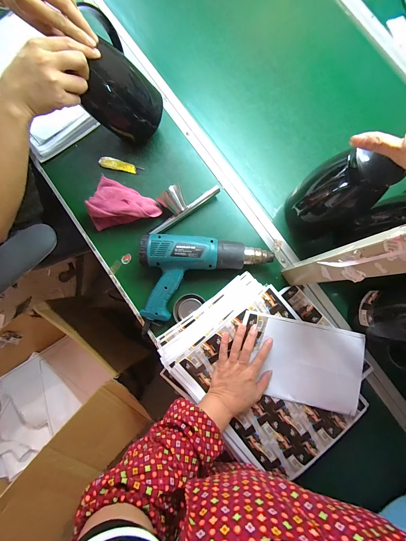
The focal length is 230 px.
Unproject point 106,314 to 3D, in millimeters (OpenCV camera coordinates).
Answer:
(-400, 181, 963)

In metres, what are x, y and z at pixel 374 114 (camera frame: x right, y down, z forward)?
(0.414, -0.377, 0.561)

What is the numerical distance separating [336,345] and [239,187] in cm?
40.8

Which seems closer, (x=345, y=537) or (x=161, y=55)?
(x=345, y=537)

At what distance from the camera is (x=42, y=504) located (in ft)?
2.020

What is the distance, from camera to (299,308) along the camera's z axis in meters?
0.520

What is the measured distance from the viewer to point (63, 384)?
3.104 ft

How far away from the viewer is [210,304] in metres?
0.491

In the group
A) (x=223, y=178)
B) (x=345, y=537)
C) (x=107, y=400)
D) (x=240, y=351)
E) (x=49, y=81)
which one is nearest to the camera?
(x=345, y=537)

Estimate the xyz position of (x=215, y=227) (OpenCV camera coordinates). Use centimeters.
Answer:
(3.0, -10.0, 54.6)

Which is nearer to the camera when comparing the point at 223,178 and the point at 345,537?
the point at 345,537

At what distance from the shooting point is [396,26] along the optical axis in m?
0.605

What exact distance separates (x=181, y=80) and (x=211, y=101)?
9.6 cm

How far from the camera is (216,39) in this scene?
24.05 inches

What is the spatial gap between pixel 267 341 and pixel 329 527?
271 millimetres

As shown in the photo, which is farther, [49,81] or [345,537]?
[49,81]

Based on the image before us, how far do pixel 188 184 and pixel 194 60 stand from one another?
34.0cm

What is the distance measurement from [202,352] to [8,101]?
20.26 inches

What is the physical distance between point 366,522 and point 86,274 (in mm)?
1272

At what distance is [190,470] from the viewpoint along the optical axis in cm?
34.0

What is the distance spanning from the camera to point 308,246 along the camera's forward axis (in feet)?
1.681

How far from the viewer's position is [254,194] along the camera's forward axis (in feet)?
1.810

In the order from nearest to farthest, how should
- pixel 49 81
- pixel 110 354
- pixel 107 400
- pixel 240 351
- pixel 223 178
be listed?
1. pixel 49 81
2. pixel 240 351
3. pixel 223 178
4. pixel 107 400
5. pixel 110 354
